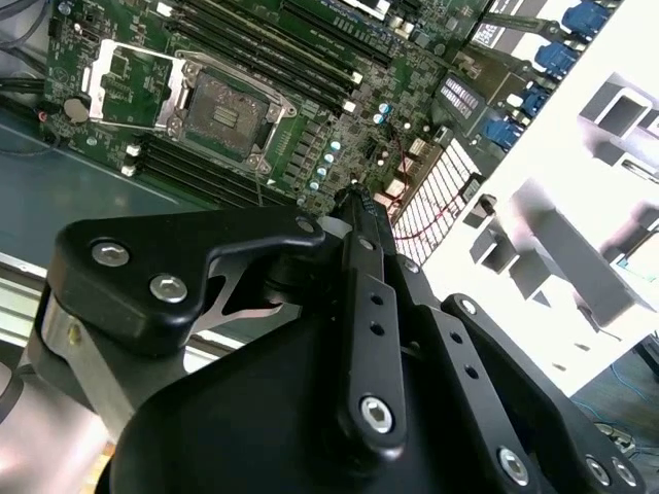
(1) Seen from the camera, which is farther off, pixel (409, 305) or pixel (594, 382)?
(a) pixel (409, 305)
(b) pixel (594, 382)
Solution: b
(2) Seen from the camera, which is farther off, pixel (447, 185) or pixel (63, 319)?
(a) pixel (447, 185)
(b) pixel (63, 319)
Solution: a
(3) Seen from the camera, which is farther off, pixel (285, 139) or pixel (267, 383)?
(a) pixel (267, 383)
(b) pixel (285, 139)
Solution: b
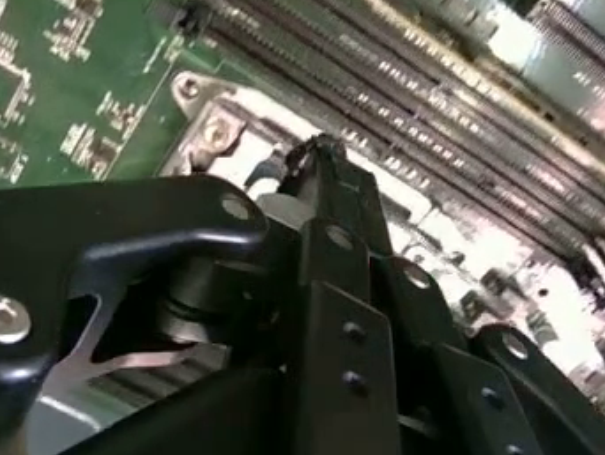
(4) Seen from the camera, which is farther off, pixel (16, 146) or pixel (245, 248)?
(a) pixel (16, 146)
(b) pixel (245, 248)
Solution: a
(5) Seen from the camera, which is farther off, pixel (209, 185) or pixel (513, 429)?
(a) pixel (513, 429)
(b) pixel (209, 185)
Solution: b
